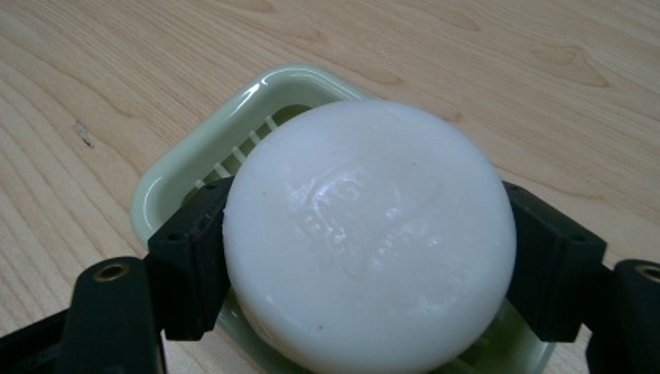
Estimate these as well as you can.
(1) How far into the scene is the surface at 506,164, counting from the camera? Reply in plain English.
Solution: From where the picture was taken, the surface at 506,164 is about 14 cm away.
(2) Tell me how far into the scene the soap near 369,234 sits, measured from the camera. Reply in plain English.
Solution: The scene depth at the soap near 369,234 is 7 cm.
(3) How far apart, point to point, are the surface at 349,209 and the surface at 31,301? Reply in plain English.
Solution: The 3D distance between the surface at 349,209 and the surface at 31,301 comes to 13 cm.
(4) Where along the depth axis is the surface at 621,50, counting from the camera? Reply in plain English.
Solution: The camera is separated from the surface at 621,50 by 17 cm.
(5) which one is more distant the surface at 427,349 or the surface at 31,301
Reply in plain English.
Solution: Of the surface at 427,349 and the surface at 31,301, the more remote from the camera is the surface at 31,301.
